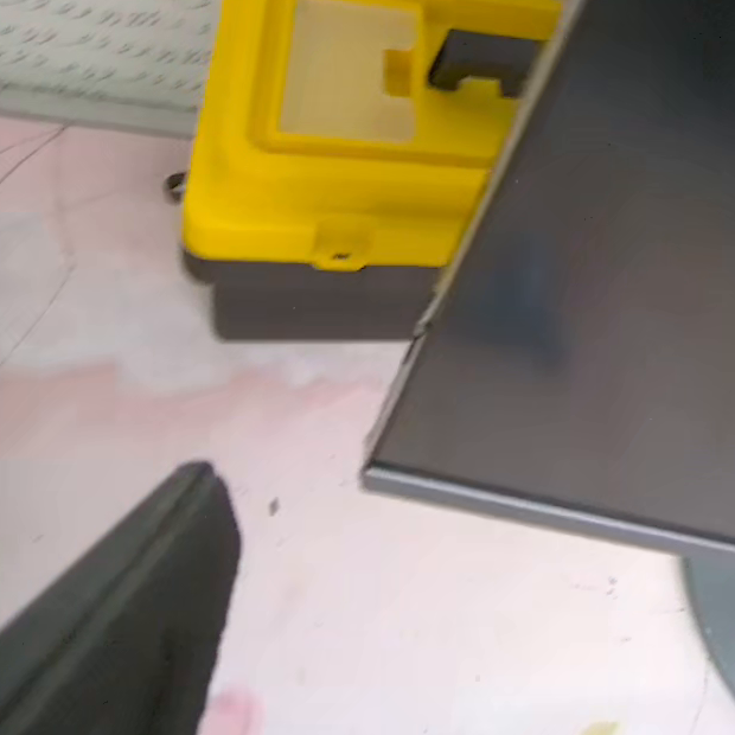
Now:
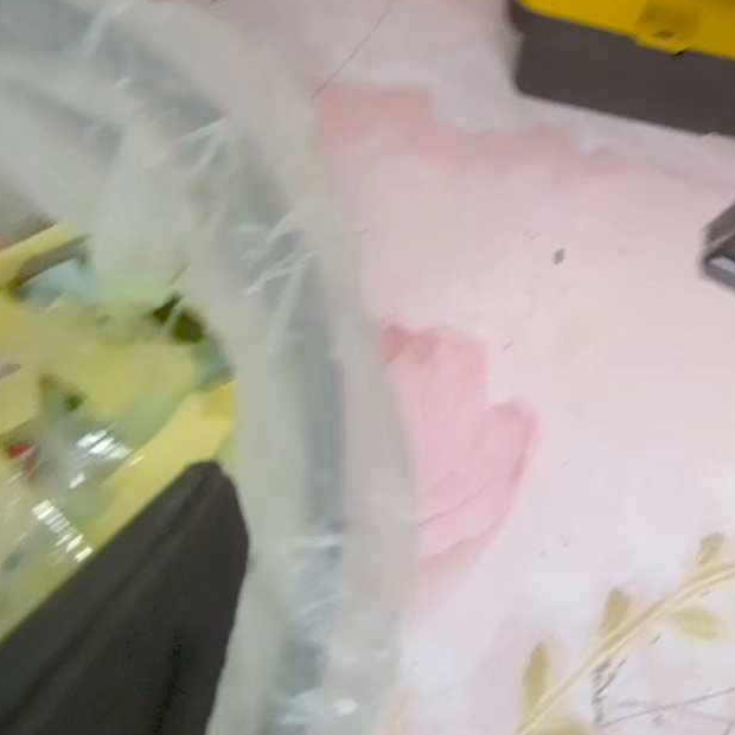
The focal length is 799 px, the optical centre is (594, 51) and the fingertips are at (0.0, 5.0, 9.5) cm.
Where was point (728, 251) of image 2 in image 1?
[378, 459]
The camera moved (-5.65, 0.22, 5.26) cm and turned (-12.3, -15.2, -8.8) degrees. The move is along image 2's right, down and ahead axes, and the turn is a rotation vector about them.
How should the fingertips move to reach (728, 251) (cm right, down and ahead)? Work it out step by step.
Match in image 1: (378, 459)
Lens distortion: small
With the camera's turn undone = (378, 459) rotated by (12.3, 15.2, 8.8) degrees = (562, 232)
Disparity in x = 562 - 728 = -166 px
Pixels from centre = 562 - 594 = -32 px
Depth = (focal length * move right - pixels from centre * move ahead) / disparity = (799 * (-5.65) - (-32) * 5.26) / (-166) = (-4514.35 - (-168.32)) / (-166) = -4346.03 / (-166) = 26.2 cm
Right of the camera ≈ 4.4 cm
Down from the camera ≈ 6.1 cm
Offset = (right, down, depth) - fingertips = (4.4, 6.1, 26.2) - (0.0, 5.0, 9.5) = (4.4, 1.1, 16.7) cm
Between the fingers? no
